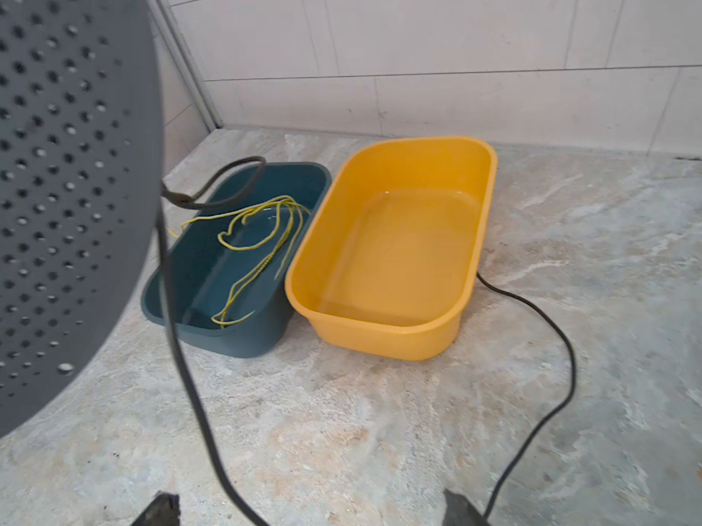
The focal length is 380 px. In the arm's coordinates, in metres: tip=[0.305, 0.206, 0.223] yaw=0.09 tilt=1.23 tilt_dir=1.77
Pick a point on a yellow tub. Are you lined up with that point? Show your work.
Yellow tub: at (389, 265)
Spot straight below the gripper: below the image
Offset right in the image ≈ 0.039 m
Offset up in the image ≈ 0.278 m
Image right, in the arm's axes = (cos(yaw), sin(yaw)) = (cos(0.09), sin(0.09)) = (0.996, 0.090)
Image up, in the arm's axes = (-sin(yaw), cos(yaw)) = (-0.090, 0.996)
Move = offset right * image right + offset up * image up = 0.039 * (0.996, 0.090) + 0.278 * (-0.090, 0.996) = (0.014, 0.280) m
New position = tip + move = (0.305, 0.206) + (0.014, 0.280) = (0.319, 0.486) m
Distance to move = sqrt(0.014^2 + 0.280^2) = 0.280 m
Lined up (within 0.02 m)? 0.280 >= 0.02, so no
